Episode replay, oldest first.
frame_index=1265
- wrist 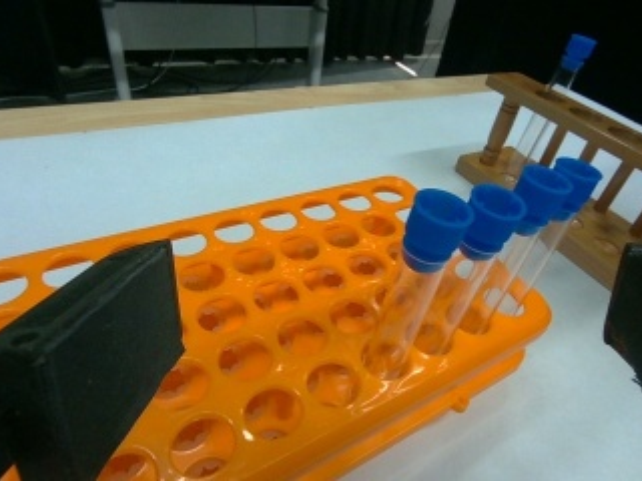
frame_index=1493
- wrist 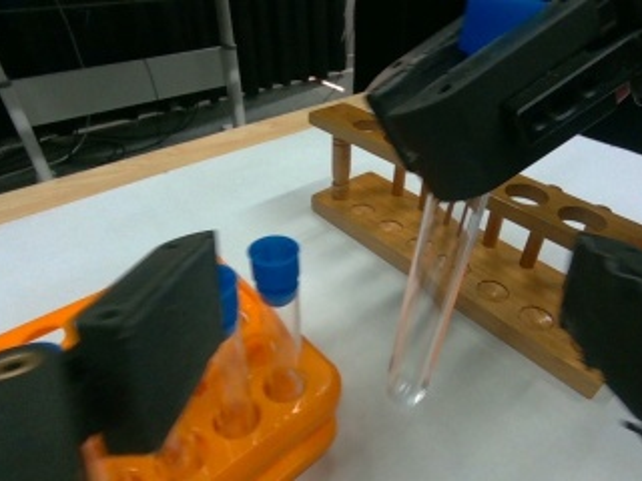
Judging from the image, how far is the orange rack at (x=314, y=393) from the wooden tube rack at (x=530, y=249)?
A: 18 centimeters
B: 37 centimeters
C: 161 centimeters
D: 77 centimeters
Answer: A
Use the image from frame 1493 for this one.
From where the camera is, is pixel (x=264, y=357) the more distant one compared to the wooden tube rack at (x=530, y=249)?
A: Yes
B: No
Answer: B
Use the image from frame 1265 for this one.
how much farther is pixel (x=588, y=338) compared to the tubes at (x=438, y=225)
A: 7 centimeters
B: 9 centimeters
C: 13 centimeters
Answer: C
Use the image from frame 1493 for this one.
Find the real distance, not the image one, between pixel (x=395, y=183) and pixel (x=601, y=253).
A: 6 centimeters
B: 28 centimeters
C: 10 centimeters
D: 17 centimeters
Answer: B
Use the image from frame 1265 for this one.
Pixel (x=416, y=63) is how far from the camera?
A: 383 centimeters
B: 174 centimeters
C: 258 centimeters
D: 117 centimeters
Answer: C
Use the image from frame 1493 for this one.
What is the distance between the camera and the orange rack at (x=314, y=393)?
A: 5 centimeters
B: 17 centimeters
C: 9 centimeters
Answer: B
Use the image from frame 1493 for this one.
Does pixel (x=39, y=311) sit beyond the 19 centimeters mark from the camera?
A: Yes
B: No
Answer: A
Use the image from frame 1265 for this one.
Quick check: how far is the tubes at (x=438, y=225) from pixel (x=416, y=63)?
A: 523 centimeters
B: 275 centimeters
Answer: B
